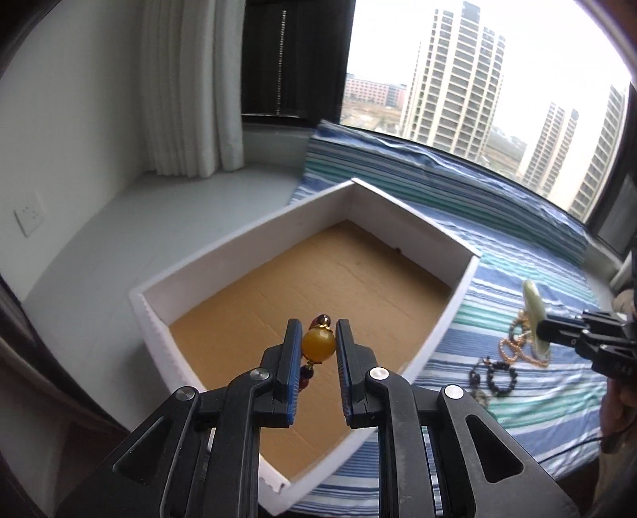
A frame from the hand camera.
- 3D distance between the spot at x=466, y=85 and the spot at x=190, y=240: 38.0 inches
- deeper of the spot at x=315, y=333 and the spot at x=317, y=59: the spot at x=317, y=59
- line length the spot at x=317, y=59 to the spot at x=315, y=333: 32.8 inches
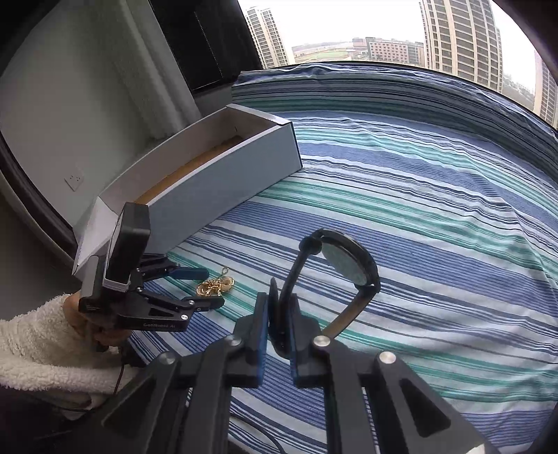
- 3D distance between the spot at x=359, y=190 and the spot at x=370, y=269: 9.7 inches
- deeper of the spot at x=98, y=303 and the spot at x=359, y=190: the spot at x=359, y=190
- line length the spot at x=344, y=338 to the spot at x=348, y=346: 0.4 inches
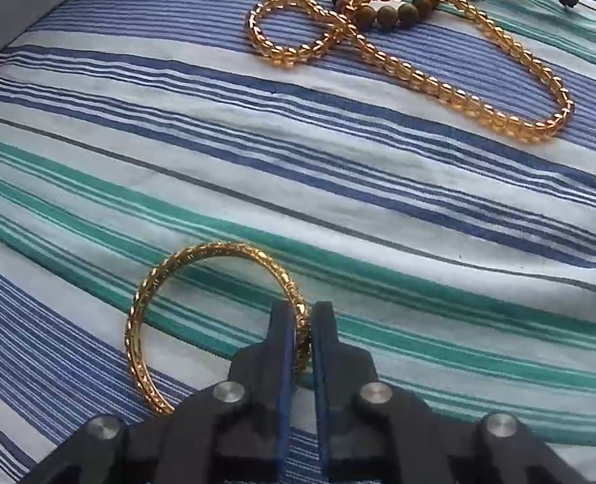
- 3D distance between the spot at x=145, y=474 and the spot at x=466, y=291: 4.7 inches
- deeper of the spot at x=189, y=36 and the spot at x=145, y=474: the spot at x=189, y=36
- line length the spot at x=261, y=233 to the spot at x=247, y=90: 2.8 inches
